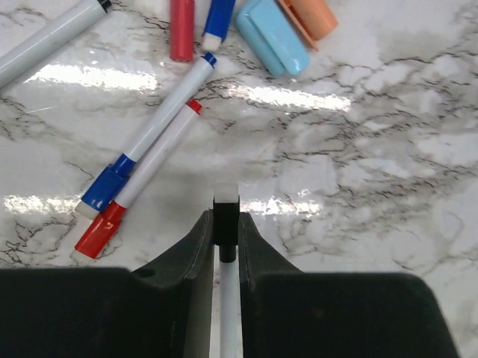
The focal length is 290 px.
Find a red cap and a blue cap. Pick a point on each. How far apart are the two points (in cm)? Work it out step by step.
Red cap: at (107, 223), depth ≈ 16.0 cm
Blue cap: at (103, 190), depth ≈ 15.5 cm
Gap in the image plane ≈ 1.8 cm
Depth gap = 16.0 − 15.5 = 0.5 cm
Straight-line distance = √(gap in the image plane² + depth gap²) = √(1.8² + 0.5²) = 1.9 cm
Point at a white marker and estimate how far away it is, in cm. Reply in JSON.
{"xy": [67, 26], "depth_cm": 13.9}
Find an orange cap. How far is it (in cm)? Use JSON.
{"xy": [312, 16], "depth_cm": 15.3}
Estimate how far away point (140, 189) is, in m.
0.164
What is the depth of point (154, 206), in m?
0.176
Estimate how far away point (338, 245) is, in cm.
21.5
